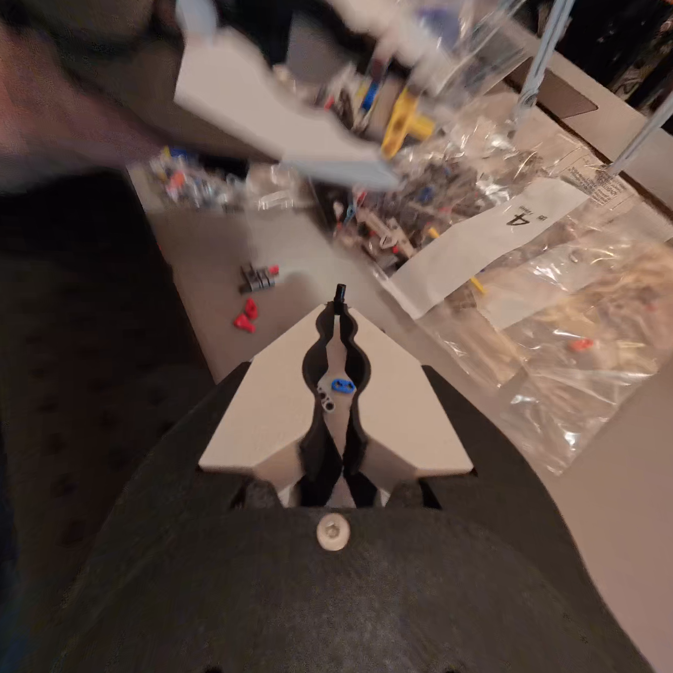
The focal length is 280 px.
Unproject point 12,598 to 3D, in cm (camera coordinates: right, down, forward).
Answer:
(-16.7, 13.6, 14.6)

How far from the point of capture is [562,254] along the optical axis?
24.3 centimetres

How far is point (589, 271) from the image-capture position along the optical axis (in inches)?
9.27

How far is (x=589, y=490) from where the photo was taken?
0.594ft

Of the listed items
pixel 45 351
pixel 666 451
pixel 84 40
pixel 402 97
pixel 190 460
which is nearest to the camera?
pixel 190 460

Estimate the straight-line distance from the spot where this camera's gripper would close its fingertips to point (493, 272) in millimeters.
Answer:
163

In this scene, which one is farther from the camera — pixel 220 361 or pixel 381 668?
pixel 220 361

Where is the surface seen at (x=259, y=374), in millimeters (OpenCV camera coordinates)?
(-24, 12, 90)

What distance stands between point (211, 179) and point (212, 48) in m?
0.16

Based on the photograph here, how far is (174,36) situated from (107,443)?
0.568ft

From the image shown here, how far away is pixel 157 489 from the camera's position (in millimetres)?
59

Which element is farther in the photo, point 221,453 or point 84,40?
point 84,40

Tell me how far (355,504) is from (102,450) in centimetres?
13.5

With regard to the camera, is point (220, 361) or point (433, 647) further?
point (220, 361)

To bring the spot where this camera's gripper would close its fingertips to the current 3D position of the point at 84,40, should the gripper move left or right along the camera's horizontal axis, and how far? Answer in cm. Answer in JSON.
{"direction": "left", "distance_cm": 7.8}

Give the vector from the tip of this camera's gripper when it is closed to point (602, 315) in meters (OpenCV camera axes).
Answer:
(0.194, 0.000, 0.054)

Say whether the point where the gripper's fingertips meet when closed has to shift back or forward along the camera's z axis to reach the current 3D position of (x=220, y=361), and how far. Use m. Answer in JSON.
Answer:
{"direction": "forward", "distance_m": 0.035}

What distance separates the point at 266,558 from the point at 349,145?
0.14 m

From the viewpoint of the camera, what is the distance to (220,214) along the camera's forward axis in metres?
0.24

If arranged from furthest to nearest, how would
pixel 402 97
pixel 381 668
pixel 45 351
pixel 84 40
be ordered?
1. pixel 45 351
2. pixel 402 97
3. pixel 84 40
4. pixel 381 668

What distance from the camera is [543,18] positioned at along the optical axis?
1574mm

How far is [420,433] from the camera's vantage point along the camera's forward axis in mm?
72

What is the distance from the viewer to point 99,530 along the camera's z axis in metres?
0.13

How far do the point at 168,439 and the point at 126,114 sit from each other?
0.11m

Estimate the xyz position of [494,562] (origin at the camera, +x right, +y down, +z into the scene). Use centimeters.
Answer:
(2.6, 3.7, 4.6)

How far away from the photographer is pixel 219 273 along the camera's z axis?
0.703 feet

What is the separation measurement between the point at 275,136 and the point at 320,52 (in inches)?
2.20
